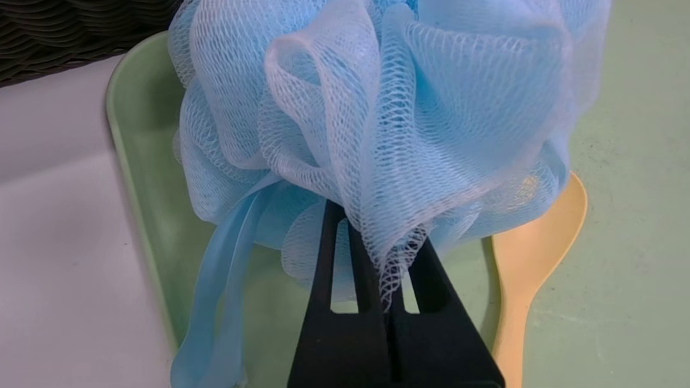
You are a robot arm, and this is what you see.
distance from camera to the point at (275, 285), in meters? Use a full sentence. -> The depth of the point at (275, 285) is 0.164 m.
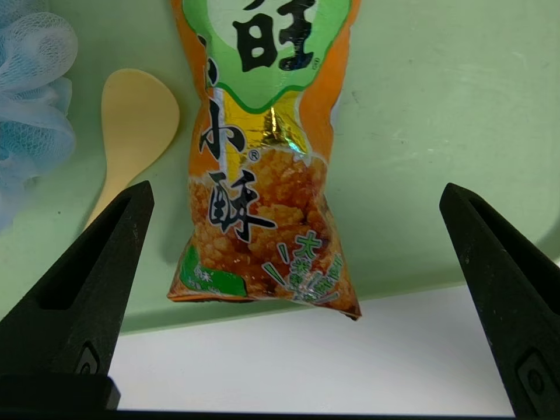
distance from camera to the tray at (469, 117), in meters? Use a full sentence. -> The depth of the tray at (469, 117) is 0.193 m.
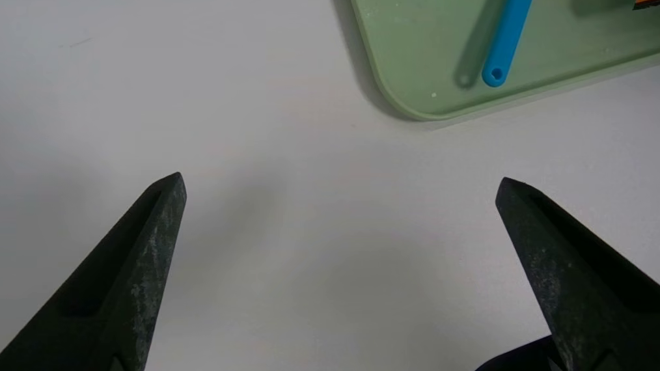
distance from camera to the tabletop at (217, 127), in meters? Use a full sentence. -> The depth of the tabletop at (217, 127) is 0.226 m.
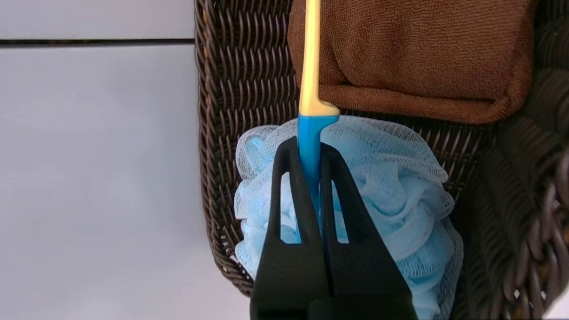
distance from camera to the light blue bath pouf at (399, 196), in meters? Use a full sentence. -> The depth of the light blue bath pouf at (399, 196) is 0.137 m.
